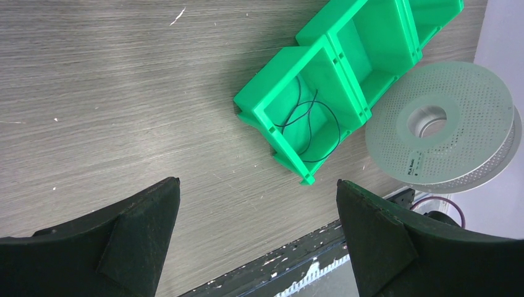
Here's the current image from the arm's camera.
A card covers exactly one half of the image, right or left. Which half must it be if the part of the green plastic bin @ (x=366, y=26) is showing?
left
Which of the image's two halves, left or right, should you print if you want the spool @ (x=472, y=145) out of the print?
left
Which border of the frame, right or left, lies furthest from the spool @ (x=472, y=145)?
left
